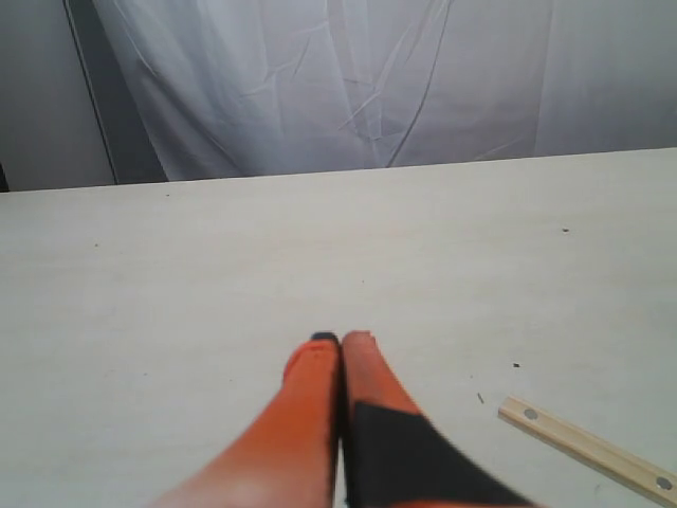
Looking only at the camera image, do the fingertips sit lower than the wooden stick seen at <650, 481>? No.
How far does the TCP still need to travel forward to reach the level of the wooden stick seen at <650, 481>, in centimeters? Roughly 12.6 centimeters.
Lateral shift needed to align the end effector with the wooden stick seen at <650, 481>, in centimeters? Right 17.5 centimeters.
